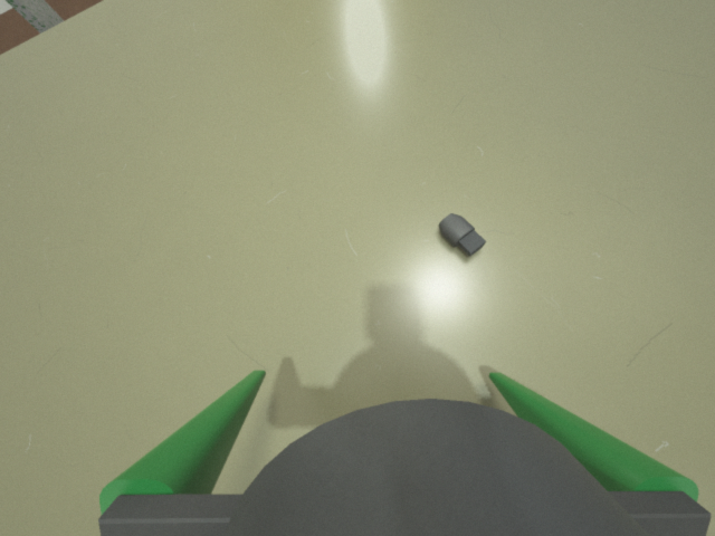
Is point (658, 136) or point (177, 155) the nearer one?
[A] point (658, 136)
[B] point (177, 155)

[A] point (658, 136)

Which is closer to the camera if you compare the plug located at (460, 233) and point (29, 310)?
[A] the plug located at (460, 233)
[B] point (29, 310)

[A] the plug located at (460, 233)

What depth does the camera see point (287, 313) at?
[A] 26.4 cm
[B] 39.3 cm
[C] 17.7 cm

[C] 17.7 cm

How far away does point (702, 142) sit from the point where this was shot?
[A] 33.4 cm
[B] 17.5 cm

[B] 17.5 cm

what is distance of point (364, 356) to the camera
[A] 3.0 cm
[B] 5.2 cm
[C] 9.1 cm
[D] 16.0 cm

[D] 16.0 cm

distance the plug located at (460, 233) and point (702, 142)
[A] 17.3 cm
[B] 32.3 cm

[A] 17.3 cm

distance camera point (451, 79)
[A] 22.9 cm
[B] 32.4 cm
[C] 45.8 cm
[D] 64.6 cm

[A] 22.9 cm

